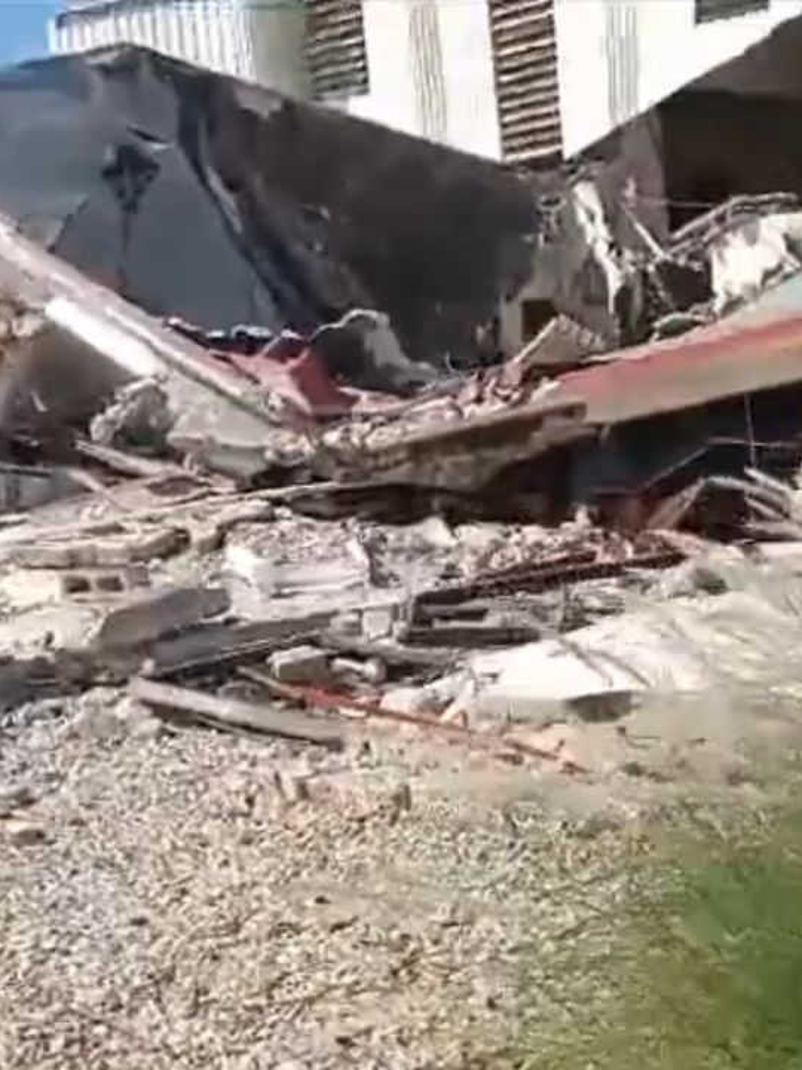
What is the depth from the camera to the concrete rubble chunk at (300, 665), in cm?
960.9
